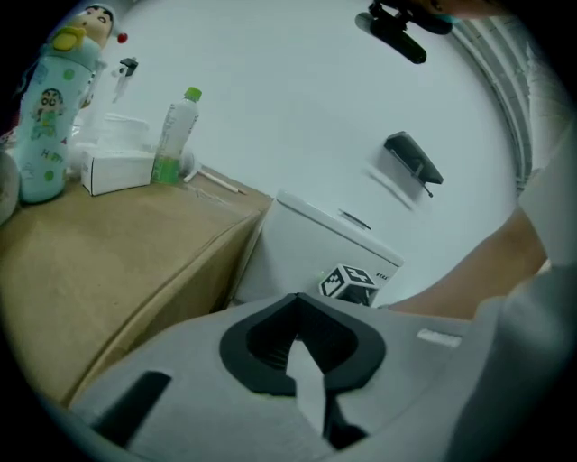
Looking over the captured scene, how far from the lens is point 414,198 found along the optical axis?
49.2 centimetres

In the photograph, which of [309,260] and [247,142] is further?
[247,142]

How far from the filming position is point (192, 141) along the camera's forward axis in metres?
0.420

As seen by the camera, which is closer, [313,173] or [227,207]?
[227,207]

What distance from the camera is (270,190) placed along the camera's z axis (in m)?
0.493

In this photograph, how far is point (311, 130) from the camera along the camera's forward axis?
42.1cm

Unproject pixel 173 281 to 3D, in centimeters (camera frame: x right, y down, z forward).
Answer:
(-8.3, 3.8, 7.2)

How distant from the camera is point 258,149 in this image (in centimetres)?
44.3

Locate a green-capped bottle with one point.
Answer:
(176, 135)

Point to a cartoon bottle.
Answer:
(53,107)

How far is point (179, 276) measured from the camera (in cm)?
7.9

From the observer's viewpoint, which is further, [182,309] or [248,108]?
[248,108]

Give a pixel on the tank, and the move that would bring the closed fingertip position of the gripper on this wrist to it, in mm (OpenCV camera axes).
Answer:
(316,244), offset (41, -16, 164)

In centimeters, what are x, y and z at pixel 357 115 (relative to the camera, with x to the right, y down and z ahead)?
(23.9, -41.7, 39.4)

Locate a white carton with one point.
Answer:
[117, 172]

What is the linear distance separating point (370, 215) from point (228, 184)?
53.8 centimetres

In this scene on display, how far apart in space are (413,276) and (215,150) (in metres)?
1.203

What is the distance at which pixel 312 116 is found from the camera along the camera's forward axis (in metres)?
0.404

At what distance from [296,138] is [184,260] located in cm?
48.9

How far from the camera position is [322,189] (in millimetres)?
489

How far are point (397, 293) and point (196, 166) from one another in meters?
1.162
